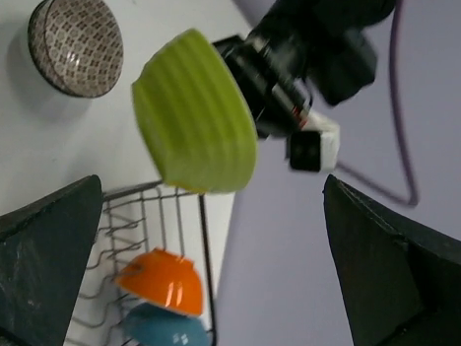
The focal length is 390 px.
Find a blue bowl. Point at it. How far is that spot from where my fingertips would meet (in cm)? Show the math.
Where the fingertips would meet: pixel (210, 187), depth ≈ 14.9 cm
Blue bowl: pixel (173, 335), depth ≈ 44.2 cm
Forward = object depth - fingertip depth = 44.2 - 14.9 = 29.3 cm
Right of the fingertips ≈ -5.3 cm
Down from the fingertips ≈ 20.7 cm
Total distance = sqrt(forward^2 + right^2 + down^2) = sqrt(29.3^2 + (-5.3)^2 + 20.7^2) = 36.3 cm
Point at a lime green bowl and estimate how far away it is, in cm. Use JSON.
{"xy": [193, 116], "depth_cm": 21.1}
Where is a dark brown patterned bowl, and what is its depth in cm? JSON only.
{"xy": [75, 39], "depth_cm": 45.8}
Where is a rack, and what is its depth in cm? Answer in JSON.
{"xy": [145, 217], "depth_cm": 57.6}
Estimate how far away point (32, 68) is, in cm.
44.2
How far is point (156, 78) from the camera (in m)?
0.219
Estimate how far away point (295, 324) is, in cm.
64.6
